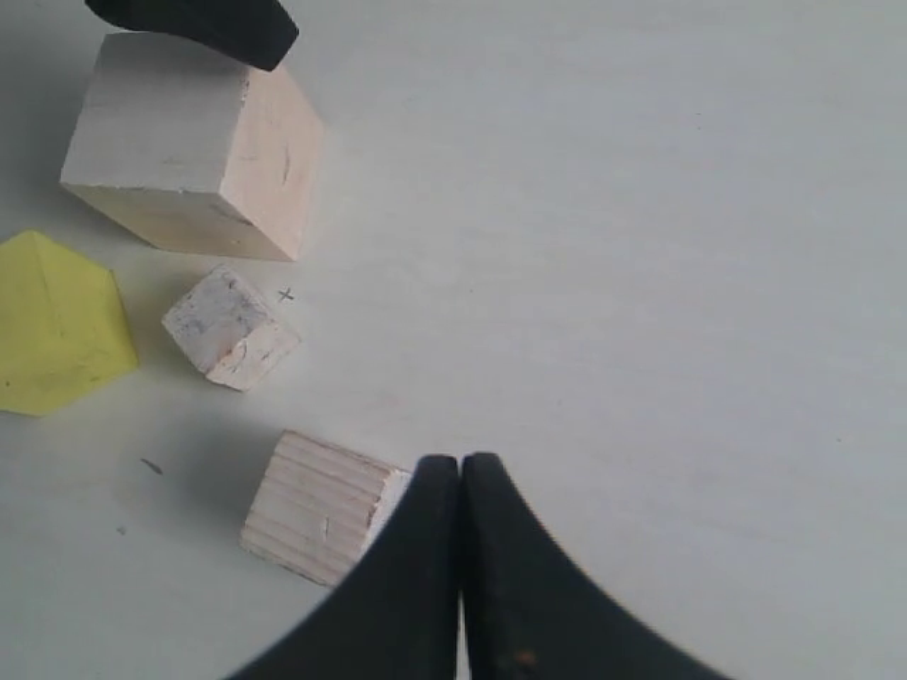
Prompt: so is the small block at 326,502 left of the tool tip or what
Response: Yes.

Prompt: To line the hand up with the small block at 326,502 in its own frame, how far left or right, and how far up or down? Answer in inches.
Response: Left by 1.9 inches, then down by 3.7 inches.

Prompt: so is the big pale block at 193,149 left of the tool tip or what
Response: Yes.

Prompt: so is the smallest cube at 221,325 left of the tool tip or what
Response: Yes.

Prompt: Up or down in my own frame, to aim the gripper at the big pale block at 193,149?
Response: Up.

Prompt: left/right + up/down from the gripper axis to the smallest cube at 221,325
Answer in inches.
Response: Left by 4.1 inches, then down by 1.7 inches.

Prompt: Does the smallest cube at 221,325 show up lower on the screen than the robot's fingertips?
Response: No.

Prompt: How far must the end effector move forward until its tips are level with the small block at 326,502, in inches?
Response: 5.2 inches.

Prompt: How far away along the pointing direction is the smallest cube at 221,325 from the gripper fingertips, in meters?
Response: 0.196 meters.

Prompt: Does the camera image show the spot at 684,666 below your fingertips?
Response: Yes.

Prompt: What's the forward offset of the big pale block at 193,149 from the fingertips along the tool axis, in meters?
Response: 0.203 meters.

